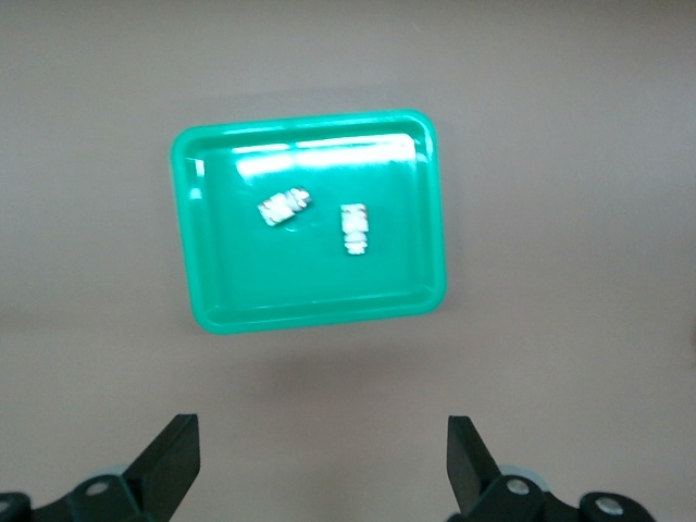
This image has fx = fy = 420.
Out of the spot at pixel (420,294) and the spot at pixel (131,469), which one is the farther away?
The spot at pixel (420,294)

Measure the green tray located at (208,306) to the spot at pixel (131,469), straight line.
453 millimeters

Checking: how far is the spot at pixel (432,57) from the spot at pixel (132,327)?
537 millimeters

